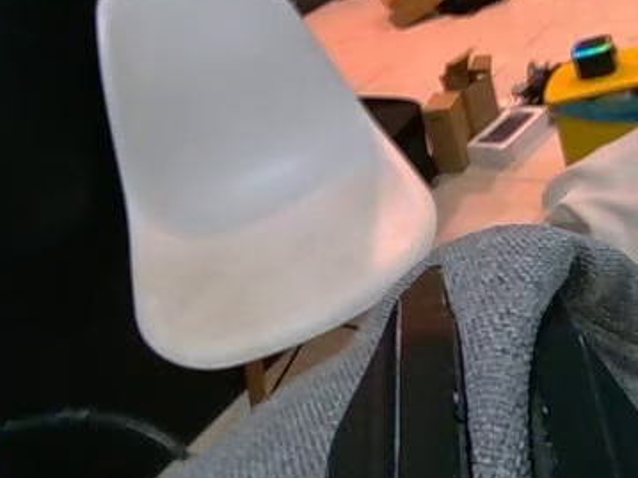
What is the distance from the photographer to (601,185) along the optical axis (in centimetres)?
62.8

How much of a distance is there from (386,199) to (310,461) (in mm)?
967

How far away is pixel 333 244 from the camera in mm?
1018

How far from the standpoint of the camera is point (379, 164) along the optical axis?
1.133 metres

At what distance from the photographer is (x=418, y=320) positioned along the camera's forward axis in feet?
0.294

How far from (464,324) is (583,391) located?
1.6 cm

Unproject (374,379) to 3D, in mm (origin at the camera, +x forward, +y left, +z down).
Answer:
(85, -7, 16)

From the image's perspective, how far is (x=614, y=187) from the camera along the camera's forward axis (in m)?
0.612

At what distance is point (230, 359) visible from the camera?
909 millimetres

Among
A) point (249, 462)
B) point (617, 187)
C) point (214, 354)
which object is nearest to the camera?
point (249, 462)

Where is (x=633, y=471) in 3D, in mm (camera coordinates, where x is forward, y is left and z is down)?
(69, -31, 23)

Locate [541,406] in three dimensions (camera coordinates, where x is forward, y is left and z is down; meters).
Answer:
(0.075, -0.023, 0.017)

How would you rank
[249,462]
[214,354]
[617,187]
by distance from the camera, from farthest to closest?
[214,354] > [617,187] > [249,462]

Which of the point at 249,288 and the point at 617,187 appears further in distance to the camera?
the point at 249,288

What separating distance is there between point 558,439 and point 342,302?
0.844 metres

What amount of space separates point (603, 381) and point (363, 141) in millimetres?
1104

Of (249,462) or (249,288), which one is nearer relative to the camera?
(249,462)

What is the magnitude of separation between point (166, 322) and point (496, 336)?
3.134 ft

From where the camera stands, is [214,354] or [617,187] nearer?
[617,187]

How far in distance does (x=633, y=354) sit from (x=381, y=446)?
60 millimetres

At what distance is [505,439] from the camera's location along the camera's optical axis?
0.074 m

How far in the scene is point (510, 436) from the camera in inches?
2.90

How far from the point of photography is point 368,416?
8.0 cm
